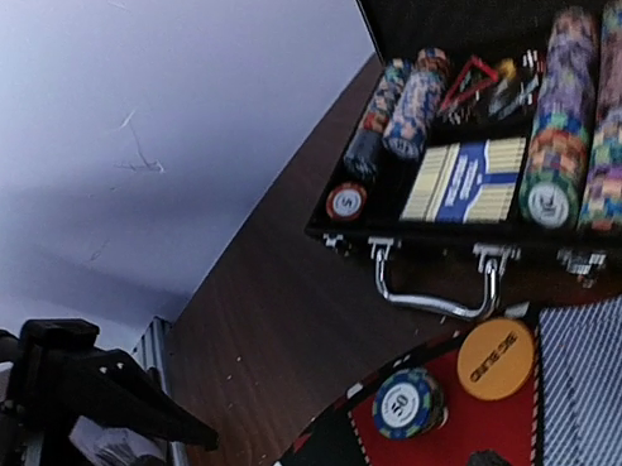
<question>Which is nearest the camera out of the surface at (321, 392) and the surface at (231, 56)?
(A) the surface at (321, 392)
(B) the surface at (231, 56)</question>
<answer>A</answer>
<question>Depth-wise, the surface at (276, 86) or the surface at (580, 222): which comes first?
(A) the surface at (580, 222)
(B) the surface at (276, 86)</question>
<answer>A</answer>
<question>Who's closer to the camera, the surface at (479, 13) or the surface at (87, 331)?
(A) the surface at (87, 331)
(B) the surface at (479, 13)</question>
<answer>A</answer>
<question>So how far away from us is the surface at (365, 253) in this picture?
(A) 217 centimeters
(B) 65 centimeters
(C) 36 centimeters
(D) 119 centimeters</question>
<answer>C</answer>
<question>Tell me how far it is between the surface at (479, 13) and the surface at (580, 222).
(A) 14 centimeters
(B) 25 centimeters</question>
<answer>B</answer>
